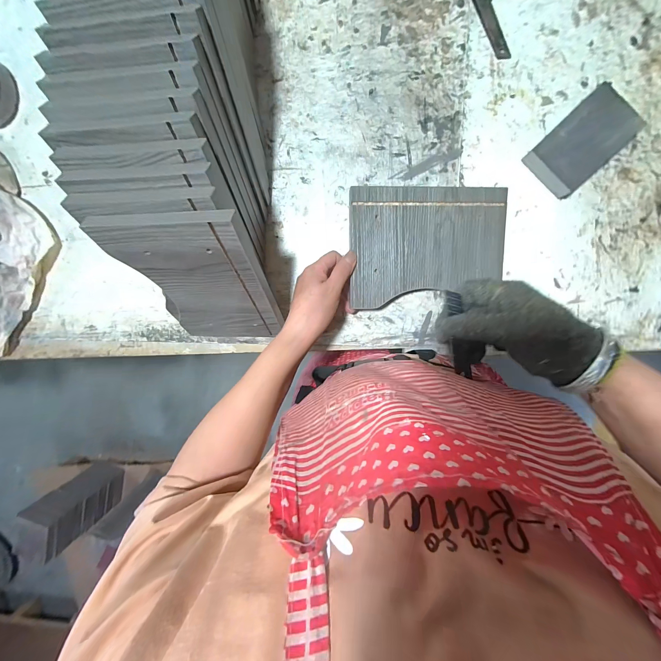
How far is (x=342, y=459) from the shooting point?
16.3 centimetres

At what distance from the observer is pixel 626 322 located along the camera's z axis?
1.189 feet

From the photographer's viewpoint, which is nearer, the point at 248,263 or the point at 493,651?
the point at 493,651

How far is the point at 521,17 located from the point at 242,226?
42.1 centimetres

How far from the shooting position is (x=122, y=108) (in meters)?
0.241

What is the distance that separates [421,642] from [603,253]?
453 mm

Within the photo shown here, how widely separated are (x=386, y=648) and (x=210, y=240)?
28.2cm

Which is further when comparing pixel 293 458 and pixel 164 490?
pixel 164 490

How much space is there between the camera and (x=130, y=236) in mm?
257

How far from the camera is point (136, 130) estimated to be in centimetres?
24.1

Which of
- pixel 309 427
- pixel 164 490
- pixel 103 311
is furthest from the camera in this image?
pixel 103 311

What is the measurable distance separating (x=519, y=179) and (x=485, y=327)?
240mm

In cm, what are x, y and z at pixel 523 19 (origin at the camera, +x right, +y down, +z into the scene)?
(23.3, -37.4, 33.8)

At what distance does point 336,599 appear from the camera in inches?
4.68

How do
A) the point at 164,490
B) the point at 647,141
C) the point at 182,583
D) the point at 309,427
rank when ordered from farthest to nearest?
the point at 647,141
the point at 164,490
the point at 309,427
the point at 182,583

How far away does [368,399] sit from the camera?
0.193 meters

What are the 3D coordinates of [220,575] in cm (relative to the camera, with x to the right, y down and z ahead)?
(-5.2, 11.6, 13.3)

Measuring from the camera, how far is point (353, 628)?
0.367 feet

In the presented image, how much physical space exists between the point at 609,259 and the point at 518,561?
1.327 ft

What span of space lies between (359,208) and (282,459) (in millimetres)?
285

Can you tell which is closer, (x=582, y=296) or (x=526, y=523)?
(x=526, y=523)

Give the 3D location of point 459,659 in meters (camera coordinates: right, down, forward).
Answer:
(0.049, 0.124, 0.106)

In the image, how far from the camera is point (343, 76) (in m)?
0.355
